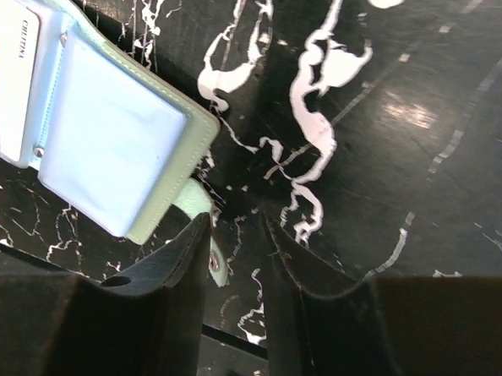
Question: Is the gripper to the left of the card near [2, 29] in the image?
Answer: no

Question: Where along the depth axis is the card, counting from the camera? Give it in cm. Tell me briefly.
Answer: 14.1cm, roughly.

